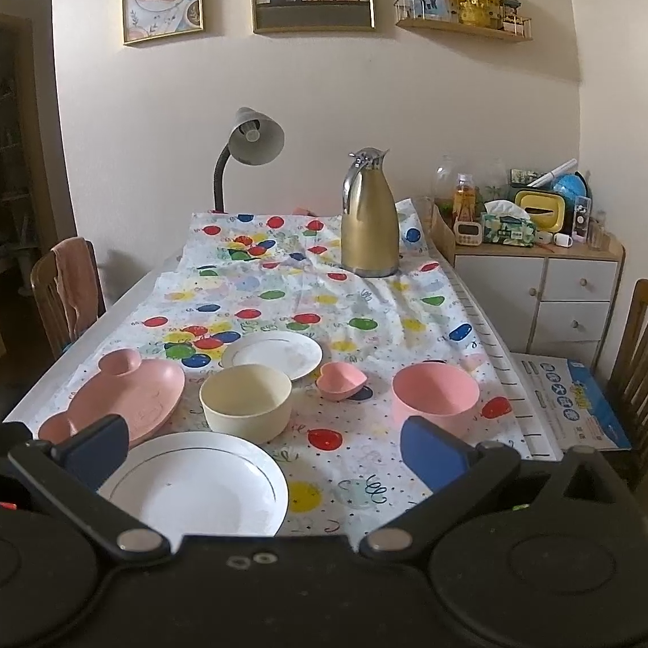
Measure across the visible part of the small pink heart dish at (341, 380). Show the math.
Actual size: about 6.8 cm
Edge pixels: (318, 390), (359, 369)
Size in the image = sqrt((359 - 318)^2 + (390 - 369)^2) = 46 px
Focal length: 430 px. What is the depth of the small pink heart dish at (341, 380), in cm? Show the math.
Distance from the camera = focal length * actual size / size in the image = 430 * 6.8 / 46 = 63.6 cm
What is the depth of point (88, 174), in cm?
139.4
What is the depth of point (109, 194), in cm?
141.9
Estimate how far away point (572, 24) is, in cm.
91.3
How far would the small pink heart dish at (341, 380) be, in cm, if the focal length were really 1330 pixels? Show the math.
Distance from the camera = focal length * actual size / size in the image = 1330 * 6.8 / 46 = 196.6 cm
